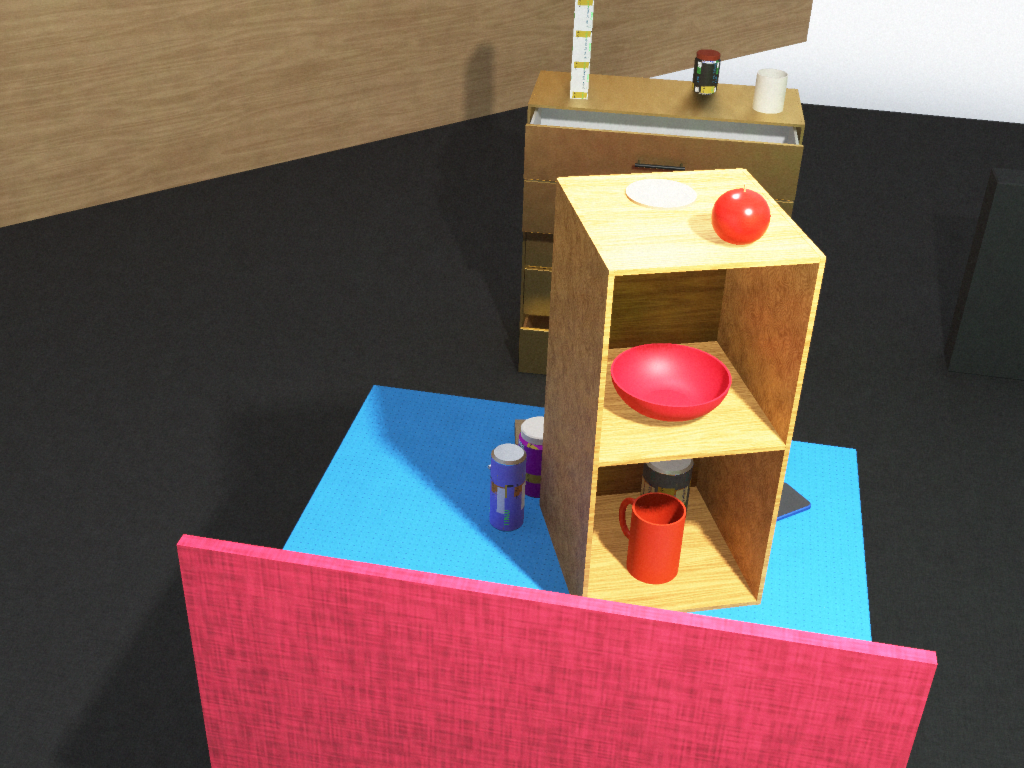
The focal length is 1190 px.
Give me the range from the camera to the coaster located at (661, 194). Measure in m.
1.55
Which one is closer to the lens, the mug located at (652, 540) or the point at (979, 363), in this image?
mug located at (652, 540)
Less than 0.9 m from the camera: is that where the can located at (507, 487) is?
nope
